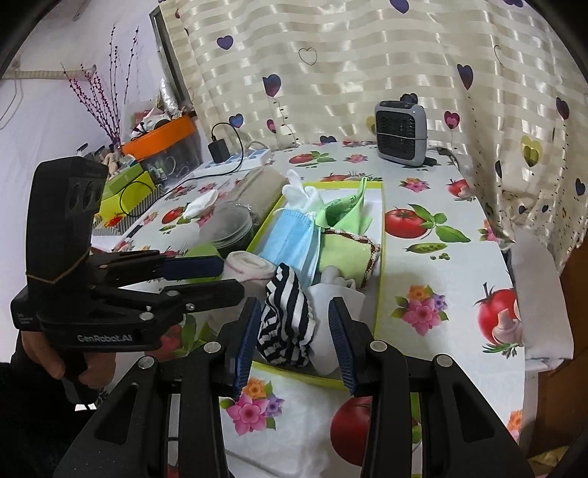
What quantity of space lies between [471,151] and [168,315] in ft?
2.24

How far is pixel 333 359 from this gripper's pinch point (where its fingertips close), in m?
0.05

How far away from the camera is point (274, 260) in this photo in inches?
8.46

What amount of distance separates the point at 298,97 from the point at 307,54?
0.420ft

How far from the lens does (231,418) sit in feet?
0.50

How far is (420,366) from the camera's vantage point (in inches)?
2.65

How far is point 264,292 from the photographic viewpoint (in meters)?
0.17

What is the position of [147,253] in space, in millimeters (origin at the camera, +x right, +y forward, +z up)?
(-133, 177, -7)

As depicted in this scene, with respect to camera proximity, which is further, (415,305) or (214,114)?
(214,114)

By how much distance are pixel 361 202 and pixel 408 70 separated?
1.450 ft

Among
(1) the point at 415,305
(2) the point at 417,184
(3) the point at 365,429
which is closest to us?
(3) the point at 365,429

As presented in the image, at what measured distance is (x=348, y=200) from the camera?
0.23 m

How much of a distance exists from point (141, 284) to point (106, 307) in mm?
289

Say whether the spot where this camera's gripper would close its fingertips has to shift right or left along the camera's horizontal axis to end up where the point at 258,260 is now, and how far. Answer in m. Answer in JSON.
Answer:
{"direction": "left", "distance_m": 0.031}

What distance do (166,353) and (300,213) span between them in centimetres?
22.3

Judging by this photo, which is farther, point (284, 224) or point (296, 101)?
point (296, 101)

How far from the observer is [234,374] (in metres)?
0.07

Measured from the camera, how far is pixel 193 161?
2.538 feet

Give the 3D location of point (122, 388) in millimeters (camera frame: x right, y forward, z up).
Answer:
(-58, 49, -48)

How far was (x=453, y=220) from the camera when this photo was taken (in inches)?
10.40

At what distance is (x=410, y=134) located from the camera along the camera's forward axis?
1.161 feet

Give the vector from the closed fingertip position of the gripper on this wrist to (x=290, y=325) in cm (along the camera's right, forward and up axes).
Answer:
(-0.3, 2.2, -1.8)

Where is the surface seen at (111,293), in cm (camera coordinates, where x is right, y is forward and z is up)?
(-10.6, 9.9, -2.8)

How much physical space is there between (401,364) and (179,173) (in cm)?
85.6

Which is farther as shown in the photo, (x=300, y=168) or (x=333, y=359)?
(x=300, y=168)

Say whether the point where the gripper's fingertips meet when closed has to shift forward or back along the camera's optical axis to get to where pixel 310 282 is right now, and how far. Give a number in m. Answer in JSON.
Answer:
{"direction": "forward", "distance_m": 0.068}

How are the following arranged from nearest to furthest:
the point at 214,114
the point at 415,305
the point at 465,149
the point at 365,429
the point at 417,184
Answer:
the point at 365,429, the point at 415,305, the point at 417,184, the point at 465,149, the point at 214,114
